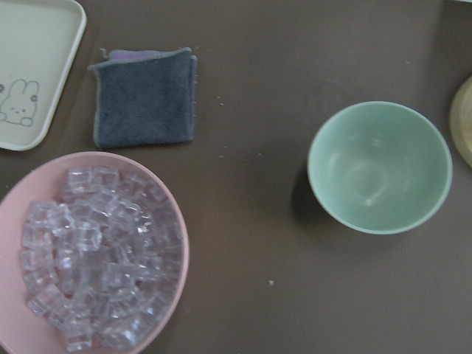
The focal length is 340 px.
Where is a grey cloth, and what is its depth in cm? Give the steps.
Location: (146, 86)
Edges: (97, 100), (194, 95)
Size in pixels = √((194 - 97)² + (100 - 95)²) = 97 px
Actual size ≈ 12.6 cm
Distance from the camera = focal length · actual size / size in pixels = 340 · 12.6 / 97 = 44.2 cm
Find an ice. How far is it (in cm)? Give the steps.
Location: (38, 257)
Edges: (34, 249), (39, 267)
Size in pixels = √((39 - 34)² + (267 - 249)²) = 19 px
Actual size ≈ 2.0 cm
Distance from the camera = focal length · actual size / size in pixels = 340 · 2.0 / 19 = 35.8 cm
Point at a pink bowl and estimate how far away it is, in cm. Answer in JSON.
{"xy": [26, 333], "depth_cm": 31.8}
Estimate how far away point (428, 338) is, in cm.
34.6
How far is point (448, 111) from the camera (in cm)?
39.2
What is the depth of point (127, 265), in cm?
34.4
